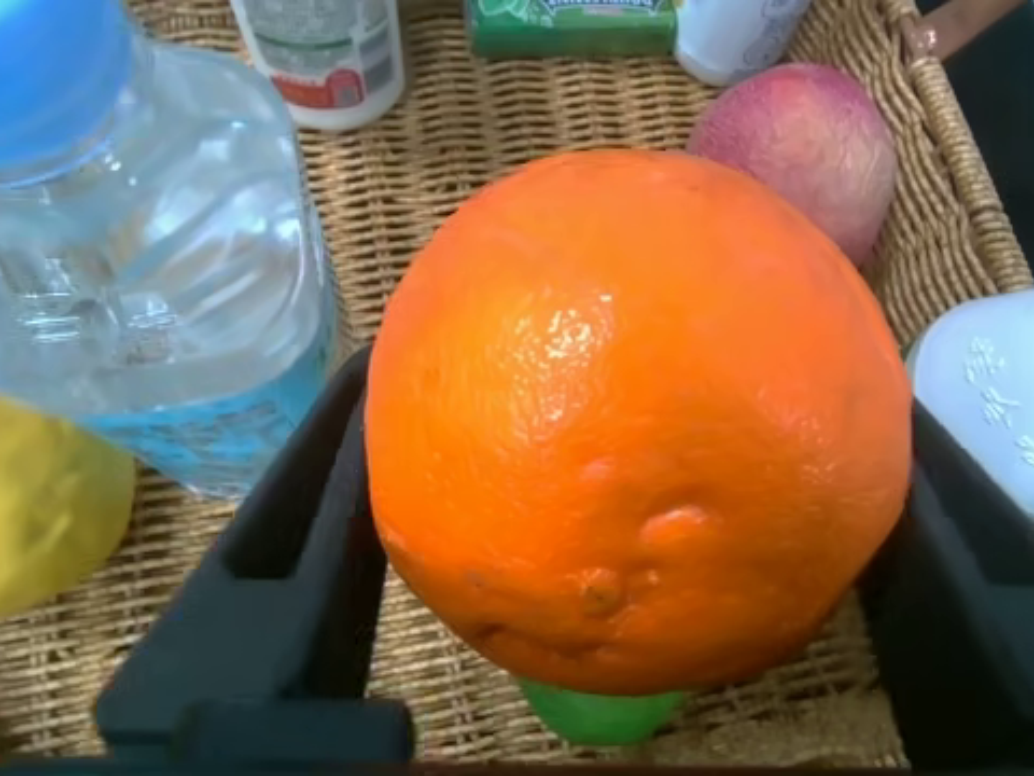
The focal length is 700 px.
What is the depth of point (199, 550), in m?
0.215
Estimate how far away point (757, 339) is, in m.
0.070
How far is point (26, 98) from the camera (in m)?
0.077
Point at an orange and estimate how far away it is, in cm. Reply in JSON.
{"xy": [640, 395], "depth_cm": 6.8}
